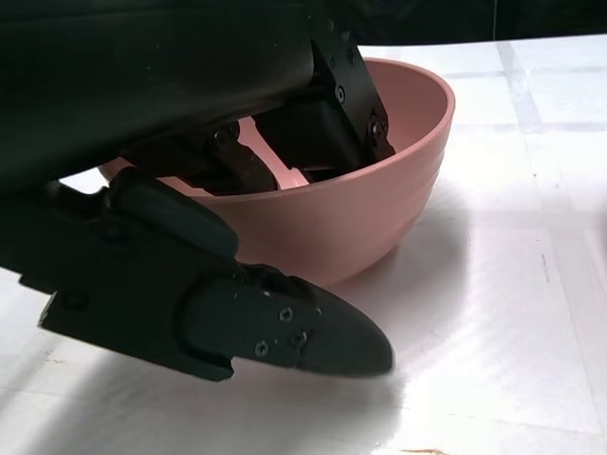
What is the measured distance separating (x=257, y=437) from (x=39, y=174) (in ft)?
0.31

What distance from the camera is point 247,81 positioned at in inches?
3.11

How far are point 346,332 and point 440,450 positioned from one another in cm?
4.2

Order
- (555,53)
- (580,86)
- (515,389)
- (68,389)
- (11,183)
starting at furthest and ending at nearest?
1. (555,53)
2. (580,86)
3. (68,389)
4. (515,389)
5. (11,183)

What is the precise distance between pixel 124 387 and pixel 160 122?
11.1cm

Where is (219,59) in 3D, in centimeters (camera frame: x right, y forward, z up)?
(-1.3, 7.3, 2.7)

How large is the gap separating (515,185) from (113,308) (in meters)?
0.19

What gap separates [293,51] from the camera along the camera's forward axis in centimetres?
8.7

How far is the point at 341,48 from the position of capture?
11.6 cm

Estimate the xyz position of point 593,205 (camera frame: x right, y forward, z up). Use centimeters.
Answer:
(12.3, 19.1, 0.9)

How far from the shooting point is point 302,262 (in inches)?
5.39

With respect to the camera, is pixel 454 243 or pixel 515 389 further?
pixel 454 243

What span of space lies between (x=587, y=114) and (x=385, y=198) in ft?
0.68

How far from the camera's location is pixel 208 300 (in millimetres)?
90

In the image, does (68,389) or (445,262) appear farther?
(445,262)

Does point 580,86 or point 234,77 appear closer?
point 234,77

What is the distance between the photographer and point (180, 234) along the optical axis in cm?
8.7

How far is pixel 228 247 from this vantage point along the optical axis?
9.4cm

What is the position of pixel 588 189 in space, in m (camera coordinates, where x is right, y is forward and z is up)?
(0.127, 0.201, 0.017)

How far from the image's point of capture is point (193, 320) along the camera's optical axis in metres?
0.09

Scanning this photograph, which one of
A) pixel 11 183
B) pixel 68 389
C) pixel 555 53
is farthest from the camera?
pixel 555 53

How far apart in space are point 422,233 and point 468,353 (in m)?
0.07

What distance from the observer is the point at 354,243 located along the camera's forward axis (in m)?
0.14
